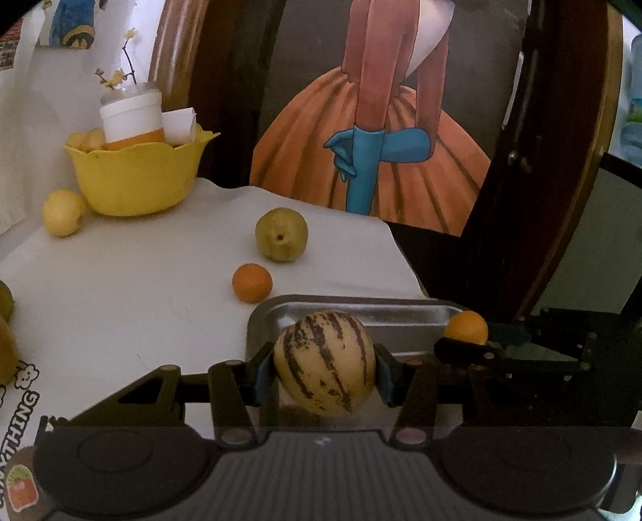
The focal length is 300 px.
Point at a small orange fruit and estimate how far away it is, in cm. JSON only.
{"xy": [250, 281], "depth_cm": 23.1}
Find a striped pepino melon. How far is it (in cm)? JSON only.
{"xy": [324, 357], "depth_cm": 11.6}
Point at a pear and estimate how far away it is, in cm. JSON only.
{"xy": [281, 230], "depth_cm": 27.5}
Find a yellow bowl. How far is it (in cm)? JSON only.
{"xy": [145, 178], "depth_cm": 27.3}
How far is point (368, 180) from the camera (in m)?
0.69
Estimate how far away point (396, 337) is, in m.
0.24
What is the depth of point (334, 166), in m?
0.67
